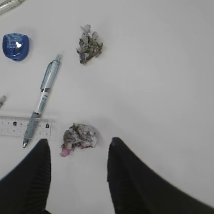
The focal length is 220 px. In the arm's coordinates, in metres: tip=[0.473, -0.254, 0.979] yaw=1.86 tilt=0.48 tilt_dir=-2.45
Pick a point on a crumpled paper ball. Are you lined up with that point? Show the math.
Crumpled paper ball: at (79, 134)
Spot straight below the gripper: (102, 117)
Gap right in the picture ≈ -0.030 m
Gap up in the picture ≈ -0.022 m
Picture right, in the arm's axes = (cos(yaw), sin(yaw)) = (cos(1.86), sin(1.86)) = (-0.285, 0.958)
Picture up, in the arm's axes = (-sin(yaw), cos(yaw)) = (-0.958, -0.285)
Move = gap right × picture right + gap up × picture up = -0.030 × (-0.285, 0.958) + (-0.022) × (-0.958, -0.285) = (0.030, -0.022) m
Goal = tip + move = (0.473, -0.254) + (0.030, -0.022) = (0.503, -0.276) m
Length of the move = √(0.030² + (-0.022)²) = 0.037 m
Lined up (within 0.02 m)? 0.037 ≥ 0.02, so no
